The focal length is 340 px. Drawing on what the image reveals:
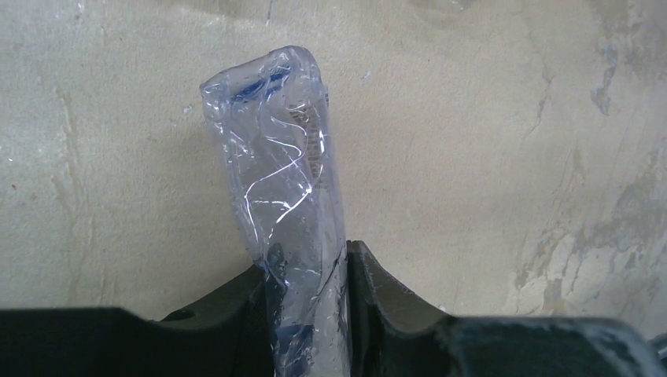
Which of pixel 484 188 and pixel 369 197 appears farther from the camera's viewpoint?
pixel 484 188

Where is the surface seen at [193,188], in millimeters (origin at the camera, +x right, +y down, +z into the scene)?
(-63, -1, 146)

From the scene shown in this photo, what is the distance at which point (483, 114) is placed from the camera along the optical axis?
0.222 m

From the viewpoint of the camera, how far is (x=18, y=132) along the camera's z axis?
0.390 feet

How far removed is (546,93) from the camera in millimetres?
250

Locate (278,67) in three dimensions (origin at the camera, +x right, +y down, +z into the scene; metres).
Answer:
(-0.020, -0.040, 0.112)

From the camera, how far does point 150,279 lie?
14.2 cm

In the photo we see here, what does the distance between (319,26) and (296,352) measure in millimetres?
144

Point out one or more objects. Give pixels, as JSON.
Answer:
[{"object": "clear crumpled bottle", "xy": [275, 149]}]

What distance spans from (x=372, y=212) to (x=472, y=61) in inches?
4.60

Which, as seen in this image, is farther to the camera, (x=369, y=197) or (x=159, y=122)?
(x=369, y=197)

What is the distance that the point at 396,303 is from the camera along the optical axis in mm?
81

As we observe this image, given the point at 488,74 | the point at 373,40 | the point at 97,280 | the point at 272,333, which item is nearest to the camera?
the point at 272,333

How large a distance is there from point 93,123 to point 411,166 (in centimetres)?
15.4

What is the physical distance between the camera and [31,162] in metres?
0.121

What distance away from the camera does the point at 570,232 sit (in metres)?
0.280

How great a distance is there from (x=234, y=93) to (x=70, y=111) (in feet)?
0.218

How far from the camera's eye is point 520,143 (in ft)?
0.791
